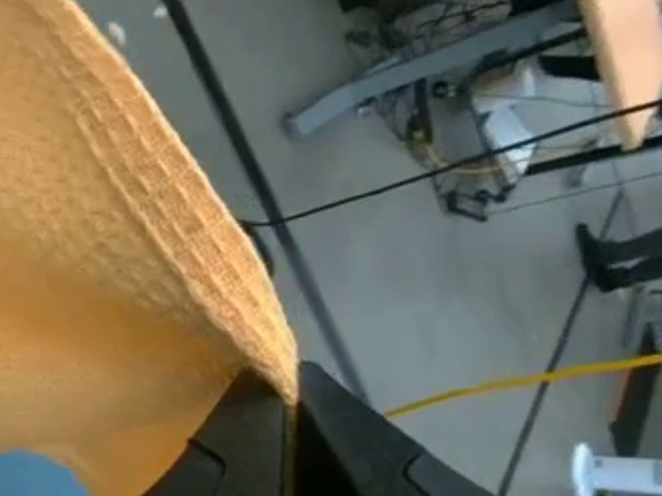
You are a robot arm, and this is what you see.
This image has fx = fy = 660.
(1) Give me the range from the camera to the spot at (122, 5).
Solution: 157 cm.
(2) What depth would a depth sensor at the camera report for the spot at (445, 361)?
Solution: 259 cm.
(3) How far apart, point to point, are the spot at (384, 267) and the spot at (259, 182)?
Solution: 65 cm.
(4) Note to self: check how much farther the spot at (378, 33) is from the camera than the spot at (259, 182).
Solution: 65 cm.
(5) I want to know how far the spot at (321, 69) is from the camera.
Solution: 222 cm.
